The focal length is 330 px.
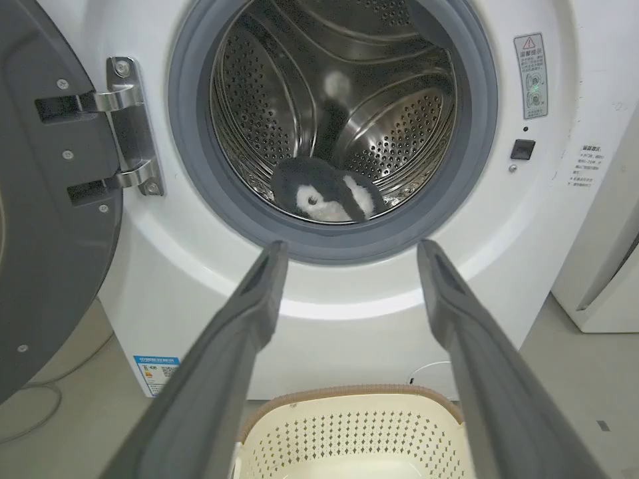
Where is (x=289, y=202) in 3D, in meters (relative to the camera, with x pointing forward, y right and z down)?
(0.509, -0.046, -0.056)

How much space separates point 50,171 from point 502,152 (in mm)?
439

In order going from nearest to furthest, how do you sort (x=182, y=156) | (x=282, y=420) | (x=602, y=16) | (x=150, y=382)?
(x=602, y=16)
(x=182, y=156)
(x=282, y=420)
(x=150, y=382)

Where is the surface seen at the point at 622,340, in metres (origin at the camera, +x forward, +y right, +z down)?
(0.707, 0.743, 0.252)

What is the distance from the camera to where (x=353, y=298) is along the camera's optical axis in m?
0.466

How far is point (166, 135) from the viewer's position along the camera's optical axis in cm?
36.3

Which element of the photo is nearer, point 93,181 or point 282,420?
point 93,181

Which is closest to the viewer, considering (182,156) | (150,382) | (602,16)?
(602,16)

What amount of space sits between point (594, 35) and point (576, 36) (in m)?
0.017

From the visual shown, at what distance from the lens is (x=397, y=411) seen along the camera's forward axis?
473 millimetres

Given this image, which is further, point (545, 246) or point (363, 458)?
point (363, 458)

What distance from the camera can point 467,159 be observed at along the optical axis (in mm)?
349

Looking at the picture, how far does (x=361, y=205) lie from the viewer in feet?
1.603

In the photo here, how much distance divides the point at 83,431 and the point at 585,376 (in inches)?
38.16

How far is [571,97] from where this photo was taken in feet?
0.963

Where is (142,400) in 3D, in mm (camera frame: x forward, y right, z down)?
(625, -317, 291)

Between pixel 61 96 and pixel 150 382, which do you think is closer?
pixel 61 96

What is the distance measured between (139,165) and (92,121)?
7.0 centimetres

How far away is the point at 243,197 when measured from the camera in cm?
44.8

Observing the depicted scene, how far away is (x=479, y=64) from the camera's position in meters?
0.295

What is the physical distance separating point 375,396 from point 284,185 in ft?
1.108

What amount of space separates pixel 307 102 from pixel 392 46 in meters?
0.133

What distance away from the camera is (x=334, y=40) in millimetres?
395
